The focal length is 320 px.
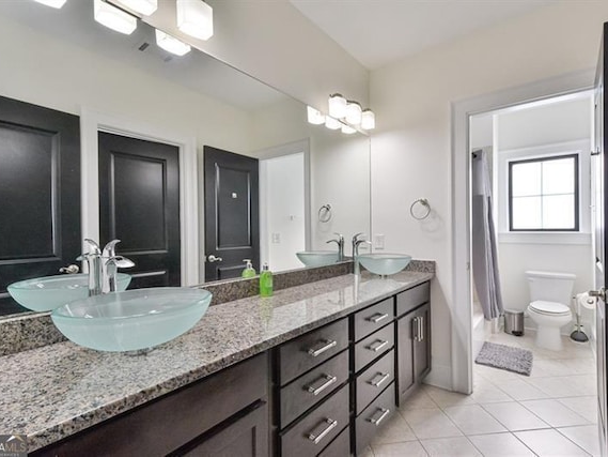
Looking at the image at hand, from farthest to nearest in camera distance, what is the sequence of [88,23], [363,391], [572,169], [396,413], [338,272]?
[572,169], [338,272], [396,413], [363,391], [88,23]

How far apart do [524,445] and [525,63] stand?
227 cm

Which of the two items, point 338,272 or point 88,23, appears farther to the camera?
point 338,272

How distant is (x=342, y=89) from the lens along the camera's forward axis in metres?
2.44

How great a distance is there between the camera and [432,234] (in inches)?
94.1

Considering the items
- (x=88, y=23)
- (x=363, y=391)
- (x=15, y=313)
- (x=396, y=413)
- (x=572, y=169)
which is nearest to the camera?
(x=15, y=313)

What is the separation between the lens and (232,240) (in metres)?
1.72

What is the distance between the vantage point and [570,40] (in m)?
1.89

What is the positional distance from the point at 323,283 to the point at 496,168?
2.78 metres

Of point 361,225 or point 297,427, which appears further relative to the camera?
point 361,225

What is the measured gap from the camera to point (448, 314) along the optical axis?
7.68 feet

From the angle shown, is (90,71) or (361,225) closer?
(90,71)

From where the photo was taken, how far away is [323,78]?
7.44 feet

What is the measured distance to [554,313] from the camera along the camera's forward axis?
9.58ft

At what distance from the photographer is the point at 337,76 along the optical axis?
7.80 feet

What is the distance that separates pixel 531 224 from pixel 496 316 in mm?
1293

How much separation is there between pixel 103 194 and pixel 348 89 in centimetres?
197

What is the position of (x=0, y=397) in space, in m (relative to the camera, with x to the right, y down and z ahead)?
(-0.65, 0.36, 0.67)

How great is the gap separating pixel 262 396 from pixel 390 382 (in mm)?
1083

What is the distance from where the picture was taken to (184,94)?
148 cm

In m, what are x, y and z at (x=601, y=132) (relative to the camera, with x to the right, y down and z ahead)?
(1.30, -0.42, 1.39)

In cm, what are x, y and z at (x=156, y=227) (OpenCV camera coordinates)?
(-64, 0, 137)

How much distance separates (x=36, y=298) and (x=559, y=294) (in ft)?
13.6
